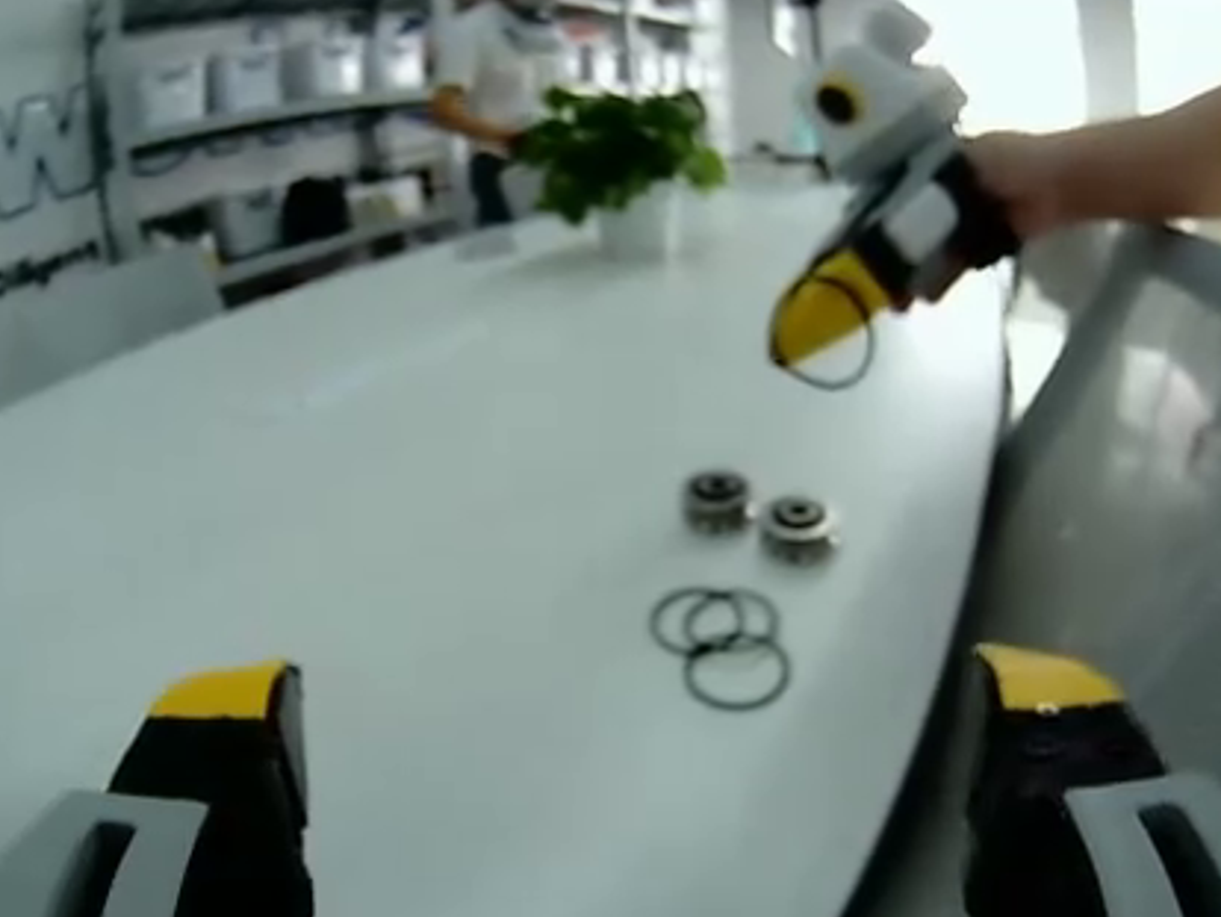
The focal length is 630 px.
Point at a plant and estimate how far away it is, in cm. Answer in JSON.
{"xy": [603, 151], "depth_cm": 95.1}
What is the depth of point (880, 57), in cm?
24.9
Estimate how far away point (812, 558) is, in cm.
31.2
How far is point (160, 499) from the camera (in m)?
0.411
